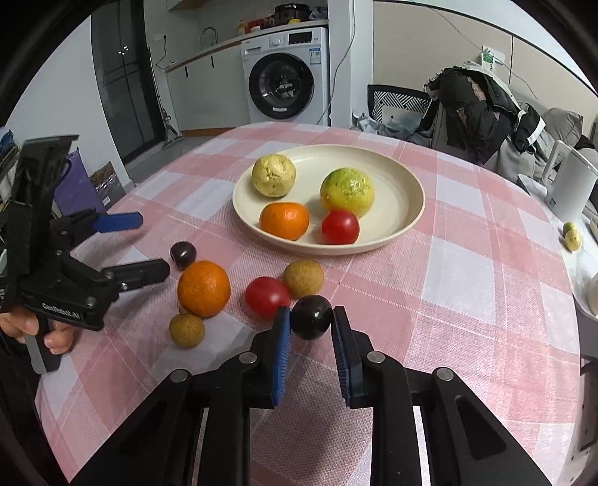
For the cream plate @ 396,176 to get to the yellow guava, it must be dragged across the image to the left.
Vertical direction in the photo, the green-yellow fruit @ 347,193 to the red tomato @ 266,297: down.
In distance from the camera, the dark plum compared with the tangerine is closer.
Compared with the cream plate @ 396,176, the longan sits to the left in the photo.
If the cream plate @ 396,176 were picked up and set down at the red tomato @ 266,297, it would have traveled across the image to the left.
